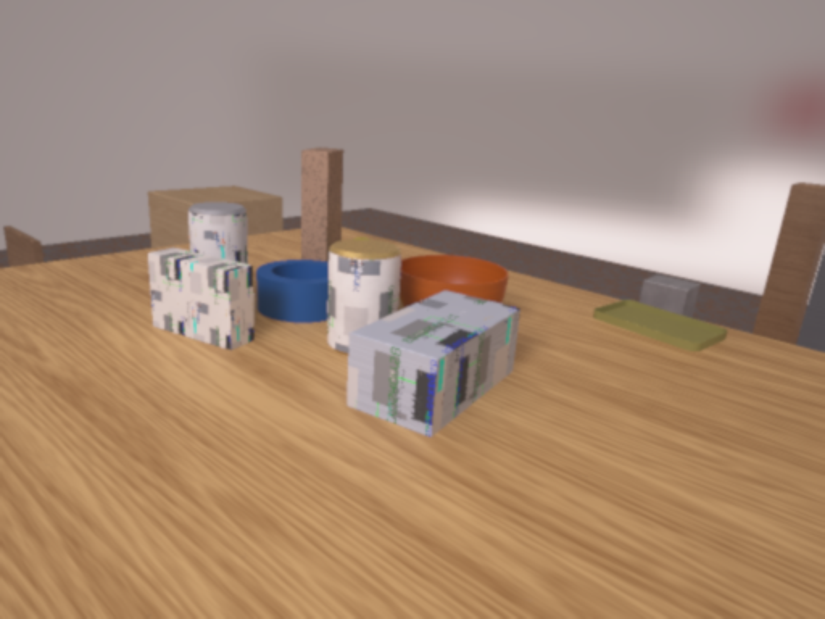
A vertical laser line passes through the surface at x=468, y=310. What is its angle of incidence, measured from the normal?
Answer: 0°
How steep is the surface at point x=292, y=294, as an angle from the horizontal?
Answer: 90°
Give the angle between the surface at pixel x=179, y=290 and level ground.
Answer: 90°
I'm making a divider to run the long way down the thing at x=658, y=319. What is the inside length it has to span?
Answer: 14 cm
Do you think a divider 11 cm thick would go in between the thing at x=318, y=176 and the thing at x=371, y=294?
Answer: yes
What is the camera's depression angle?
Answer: 19°
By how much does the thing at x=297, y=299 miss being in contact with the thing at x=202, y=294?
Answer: 6 cm
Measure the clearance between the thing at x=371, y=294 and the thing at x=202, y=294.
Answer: 8 cm
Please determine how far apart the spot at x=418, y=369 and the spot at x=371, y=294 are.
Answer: 15 cm
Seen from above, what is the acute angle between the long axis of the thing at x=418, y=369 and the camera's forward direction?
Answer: 31°
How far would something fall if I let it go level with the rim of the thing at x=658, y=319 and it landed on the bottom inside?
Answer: 1 cm
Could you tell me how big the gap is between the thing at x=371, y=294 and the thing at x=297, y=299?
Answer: 5 cm
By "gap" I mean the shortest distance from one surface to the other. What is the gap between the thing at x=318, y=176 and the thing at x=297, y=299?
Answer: 9 cm
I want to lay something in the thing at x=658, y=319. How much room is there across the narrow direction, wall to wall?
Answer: 9 cm
